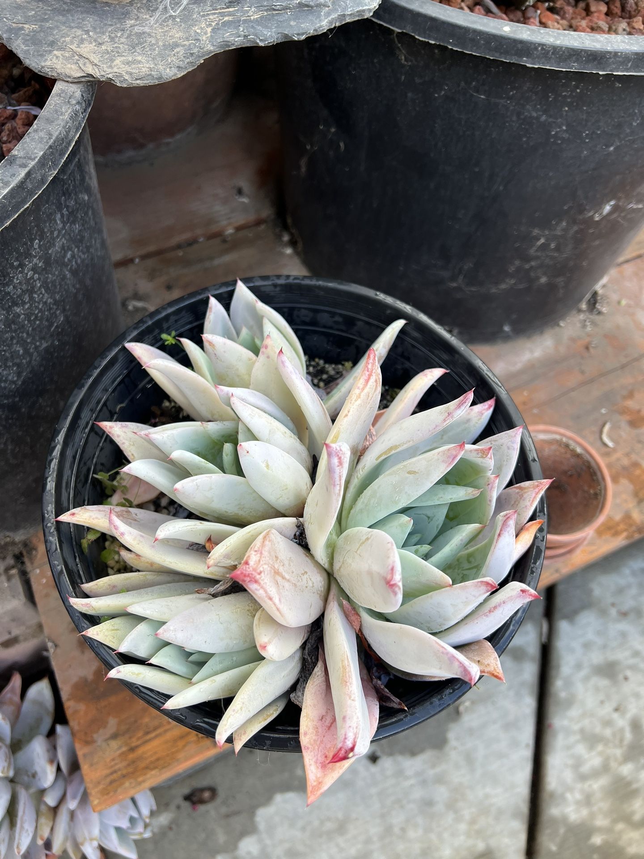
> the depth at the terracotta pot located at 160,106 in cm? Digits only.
61.7
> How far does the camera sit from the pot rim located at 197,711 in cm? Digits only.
37.4
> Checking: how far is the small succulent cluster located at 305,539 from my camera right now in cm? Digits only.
37.9
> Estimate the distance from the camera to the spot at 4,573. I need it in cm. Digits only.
53.8
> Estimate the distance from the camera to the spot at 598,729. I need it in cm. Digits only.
61.5
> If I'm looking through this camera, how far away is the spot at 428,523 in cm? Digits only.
38.8
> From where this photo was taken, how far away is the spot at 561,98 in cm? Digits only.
43.9
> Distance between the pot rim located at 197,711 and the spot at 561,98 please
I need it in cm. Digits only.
31.3
